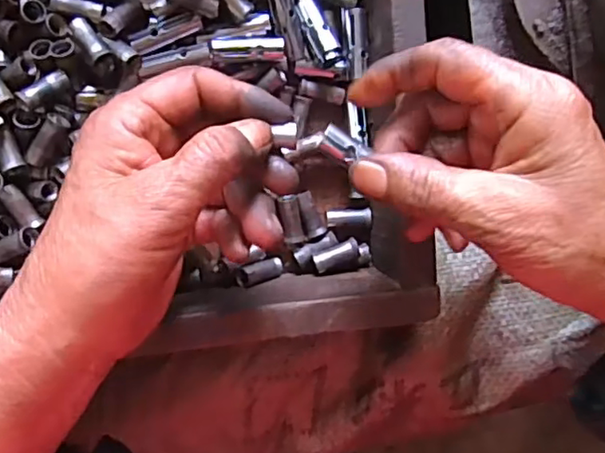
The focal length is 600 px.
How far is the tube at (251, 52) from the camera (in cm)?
30.5
